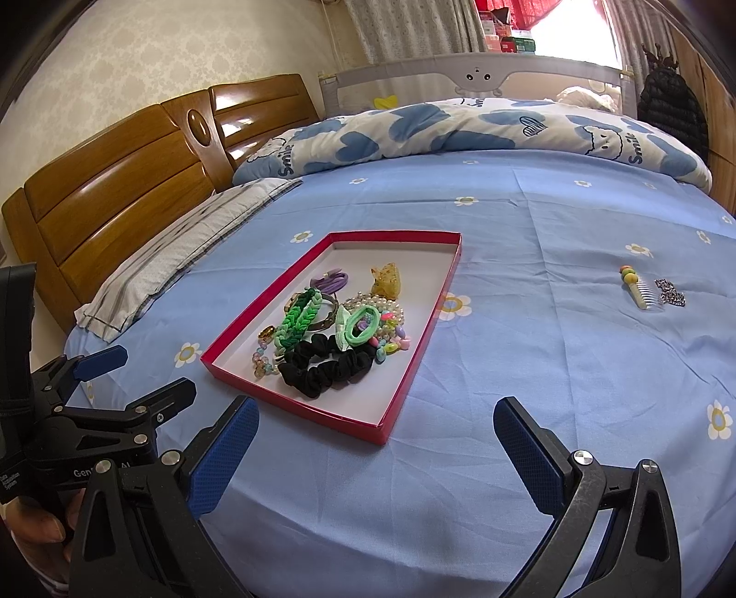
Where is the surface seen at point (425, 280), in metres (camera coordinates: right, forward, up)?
(0.061, 0.333, 0.044)

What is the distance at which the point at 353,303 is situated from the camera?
313 millimetres

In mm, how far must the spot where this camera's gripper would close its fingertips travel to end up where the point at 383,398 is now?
96

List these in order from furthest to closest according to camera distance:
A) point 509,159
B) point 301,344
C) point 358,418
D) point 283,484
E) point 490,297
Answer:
1. point 509,159
2. point 490,297
3. point 301,344
4. point 358,418
5. point 283,484

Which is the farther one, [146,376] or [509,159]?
[509,159]

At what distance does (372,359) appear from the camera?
0.821 feet

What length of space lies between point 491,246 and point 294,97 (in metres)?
1.654

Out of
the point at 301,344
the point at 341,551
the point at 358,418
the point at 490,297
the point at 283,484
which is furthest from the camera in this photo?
the point at 490,297

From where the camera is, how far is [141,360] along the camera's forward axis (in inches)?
12.80

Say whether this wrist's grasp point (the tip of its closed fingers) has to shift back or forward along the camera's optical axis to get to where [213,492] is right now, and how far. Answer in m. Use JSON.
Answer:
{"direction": "back", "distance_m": 0.063}

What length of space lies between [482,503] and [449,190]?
0.567 metres

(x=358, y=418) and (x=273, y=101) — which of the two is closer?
(x=358, y=418)

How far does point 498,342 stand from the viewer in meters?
0.239

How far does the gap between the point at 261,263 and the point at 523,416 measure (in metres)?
0.479

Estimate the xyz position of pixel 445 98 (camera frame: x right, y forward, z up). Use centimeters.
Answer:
(39.6, 120.3, 121.8)

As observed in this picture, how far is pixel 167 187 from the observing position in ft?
2.543

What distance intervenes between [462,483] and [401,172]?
29.38 inches

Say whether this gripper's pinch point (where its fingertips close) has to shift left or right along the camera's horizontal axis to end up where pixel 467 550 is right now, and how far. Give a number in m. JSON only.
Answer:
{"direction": "right", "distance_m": 0.053}

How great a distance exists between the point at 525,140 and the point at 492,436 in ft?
2.903

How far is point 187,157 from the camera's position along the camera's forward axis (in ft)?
2.697

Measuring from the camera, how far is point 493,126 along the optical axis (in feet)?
2.248

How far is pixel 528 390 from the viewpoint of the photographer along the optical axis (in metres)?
0.194

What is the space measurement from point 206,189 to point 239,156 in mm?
252

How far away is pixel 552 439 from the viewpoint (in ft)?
0.235

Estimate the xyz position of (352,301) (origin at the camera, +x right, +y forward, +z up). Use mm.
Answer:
(-25, 320, 17)

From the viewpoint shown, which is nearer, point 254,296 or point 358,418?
point 358,418

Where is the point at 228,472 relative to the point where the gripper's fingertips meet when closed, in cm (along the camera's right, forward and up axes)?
(-5.2, -5.1, -1.8)
